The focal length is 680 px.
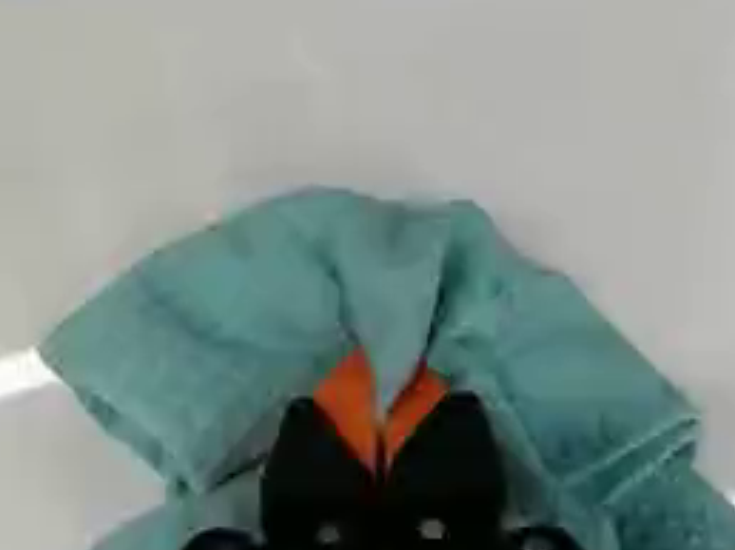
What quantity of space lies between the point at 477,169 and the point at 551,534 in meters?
0.129

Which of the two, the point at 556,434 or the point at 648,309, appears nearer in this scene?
the point at 556,434

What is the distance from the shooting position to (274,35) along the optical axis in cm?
23.5

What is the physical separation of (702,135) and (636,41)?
0.130ft

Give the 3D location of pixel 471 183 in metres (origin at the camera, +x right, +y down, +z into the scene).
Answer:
(0.035, -0.030, 0.226)

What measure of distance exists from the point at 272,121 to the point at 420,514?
0.485 ft

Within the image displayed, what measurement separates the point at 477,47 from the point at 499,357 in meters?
0.113

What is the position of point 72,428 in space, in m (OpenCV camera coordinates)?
(-0.092, 0.048, 0.216)

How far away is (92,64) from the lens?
23.5cm

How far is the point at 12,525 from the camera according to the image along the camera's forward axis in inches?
8.35

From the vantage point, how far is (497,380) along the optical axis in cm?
18.0

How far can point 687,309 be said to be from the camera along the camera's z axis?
0.714 ft

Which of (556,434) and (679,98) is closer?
(556,434)

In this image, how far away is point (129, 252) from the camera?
0.225 m

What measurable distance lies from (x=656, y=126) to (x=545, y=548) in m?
0.157

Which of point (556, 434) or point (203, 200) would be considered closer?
point (556, 434)

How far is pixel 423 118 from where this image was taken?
0.753ft

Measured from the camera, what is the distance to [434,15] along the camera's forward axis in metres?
0.235

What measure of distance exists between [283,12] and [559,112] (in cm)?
10.1

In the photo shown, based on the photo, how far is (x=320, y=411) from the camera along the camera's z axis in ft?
0.476

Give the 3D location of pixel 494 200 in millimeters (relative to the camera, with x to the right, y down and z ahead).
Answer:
(42, -25, 225)
